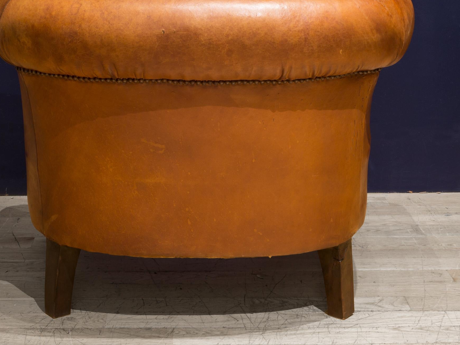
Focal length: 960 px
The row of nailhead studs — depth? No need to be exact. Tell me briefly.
It's 1.9 m away.
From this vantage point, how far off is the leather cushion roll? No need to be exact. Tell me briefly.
I'd estimate 1.8 m.
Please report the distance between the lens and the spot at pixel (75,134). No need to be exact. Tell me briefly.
2.0 m, roughly.
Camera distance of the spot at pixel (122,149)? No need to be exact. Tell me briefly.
The spot at pixel (122,149) sits about 2.0 m away.
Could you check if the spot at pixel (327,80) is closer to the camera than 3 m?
yes
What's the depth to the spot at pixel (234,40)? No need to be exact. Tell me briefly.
I'd estimate 1.8 m.
